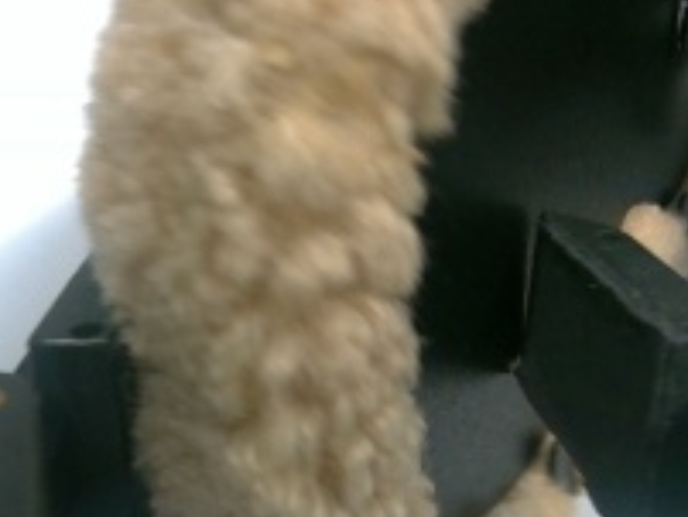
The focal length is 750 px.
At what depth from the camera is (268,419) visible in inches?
2.90

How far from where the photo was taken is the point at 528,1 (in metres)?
0.10

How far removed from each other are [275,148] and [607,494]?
0.06 meters

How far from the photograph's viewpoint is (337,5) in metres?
0.07

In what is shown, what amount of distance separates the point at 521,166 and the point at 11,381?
0.07 metres

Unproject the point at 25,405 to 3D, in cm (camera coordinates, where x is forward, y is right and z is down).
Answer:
(7.1, -3.1, 1.5)

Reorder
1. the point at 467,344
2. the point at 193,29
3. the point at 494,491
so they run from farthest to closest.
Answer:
1. the point at 494,491
2. the point at 467,344
3. the point at 193,29

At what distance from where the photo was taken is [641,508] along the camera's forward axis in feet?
0.28

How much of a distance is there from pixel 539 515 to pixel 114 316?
0.331 feet

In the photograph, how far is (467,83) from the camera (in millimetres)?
90

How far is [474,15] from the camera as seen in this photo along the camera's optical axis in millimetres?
88

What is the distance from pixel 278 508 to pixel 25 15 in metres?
0.19

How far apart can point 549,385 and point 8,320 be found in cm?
10.8

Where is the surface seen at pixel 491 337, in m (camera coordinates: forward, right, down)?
(0.111, 0.022, 0.012)

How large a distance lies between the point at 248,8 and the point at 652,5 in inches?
4.05

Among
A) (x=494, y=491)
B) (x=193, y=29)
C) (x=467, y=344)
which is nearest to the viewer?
(x=193, y=29)

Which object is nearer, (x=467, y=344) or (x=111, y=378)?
(x=111, y=378)

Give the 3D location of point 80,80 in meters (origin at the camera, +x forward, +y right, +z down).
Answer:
(0.205, -0.073, -0.049)

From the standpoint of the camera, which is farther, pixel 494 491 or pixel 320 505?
pixel 494 491

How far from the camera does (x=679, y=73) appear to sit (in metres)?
0.16

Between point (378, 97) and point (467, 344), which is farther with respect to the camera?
point (467, 344)

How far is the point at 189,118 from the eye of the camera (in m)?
0.07

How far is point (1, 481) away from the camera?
0.06 metres
